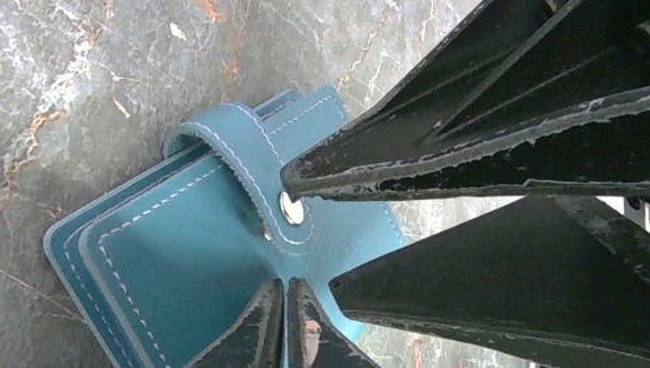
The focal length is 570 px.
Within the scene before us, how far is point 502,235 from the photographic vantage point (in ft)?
0.490

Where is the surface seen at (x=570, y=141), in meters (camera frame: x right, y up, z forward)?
(0.041, 0.007, 0.098)

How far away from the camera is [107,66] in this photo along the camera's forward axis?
0.142 m

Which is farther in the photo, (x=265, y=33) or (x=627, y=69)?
(x=265, y=33)

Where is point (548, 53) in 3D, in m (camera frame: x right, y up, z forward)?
(0.045, 0.026, 0.119)

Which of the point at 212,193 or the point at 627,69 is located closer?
the point at 627,69

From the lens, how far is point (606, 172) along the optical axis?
0.097 metres

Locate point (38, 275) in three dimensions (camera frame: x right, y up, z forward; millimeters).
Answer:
(-61, -20, 117)

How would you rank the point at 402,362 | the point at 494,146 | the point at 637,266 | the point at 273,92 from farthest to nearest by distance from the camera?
the point at 402,362 → the point at 273,92 → the point at 637,266 → the point at 494,146

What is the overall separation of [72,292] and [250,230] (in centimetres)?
4.6

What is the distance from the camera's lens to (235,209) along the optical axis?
0.466 ft

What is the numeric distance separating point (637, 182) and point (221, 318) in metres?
0.090

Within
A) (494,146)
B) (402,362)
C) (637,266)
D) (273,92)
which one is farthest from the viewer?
(402,362)

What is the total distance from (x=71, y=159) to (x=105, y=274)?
0.033m

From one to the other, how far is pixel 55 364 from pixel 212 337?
34mm

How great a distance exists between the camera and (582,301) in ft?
0.412

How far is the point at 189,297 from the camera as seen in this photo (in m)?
0.126

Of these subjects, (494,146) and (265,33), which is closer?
(494,146)

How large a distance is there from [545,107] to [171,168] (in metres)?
0.086

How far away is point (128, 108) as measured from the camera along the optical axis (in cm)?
14.4

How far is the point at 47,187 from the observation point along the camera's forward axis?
0.402ft

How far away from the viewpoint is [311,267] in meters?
0.159

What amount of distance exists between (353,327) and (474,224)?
2.06 inches
